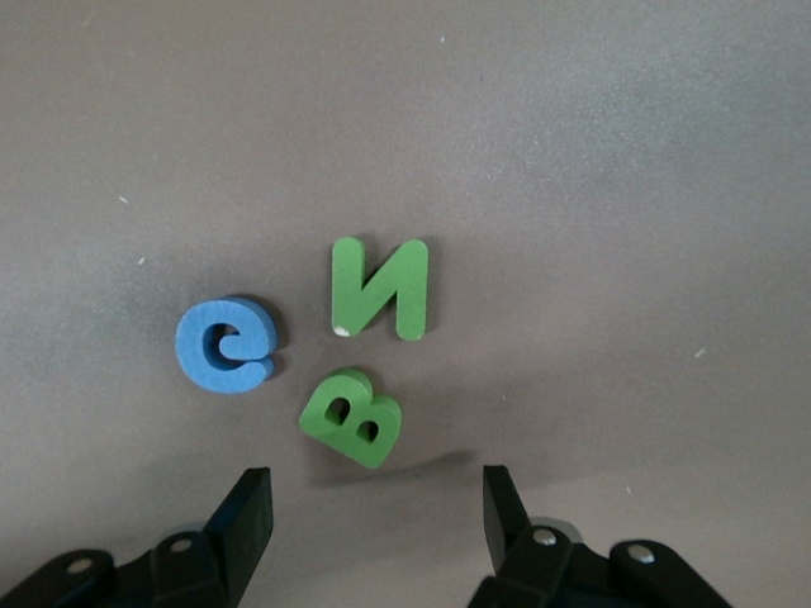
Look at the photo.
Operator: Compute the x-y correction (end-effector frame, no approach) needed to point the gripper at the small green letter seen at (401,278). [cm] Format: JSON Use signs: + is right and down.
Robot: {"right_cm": 0.8, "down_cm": -6.9}
